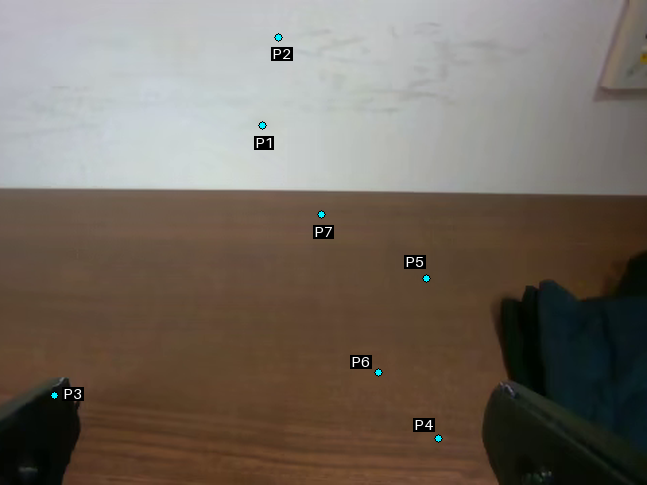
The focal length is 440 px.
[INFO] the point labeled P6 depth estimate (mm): 334
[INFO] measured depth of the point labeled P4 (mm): 286
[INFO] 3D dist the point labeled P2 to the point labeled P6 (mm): 426
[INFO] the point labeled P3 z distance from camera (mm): 81
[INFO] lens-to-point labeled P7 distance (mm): 569
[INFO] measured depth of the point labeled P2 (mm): 545
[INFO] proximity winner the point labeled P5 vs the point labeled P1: point labeled P5
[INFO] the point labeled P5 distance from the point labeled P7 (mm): 174
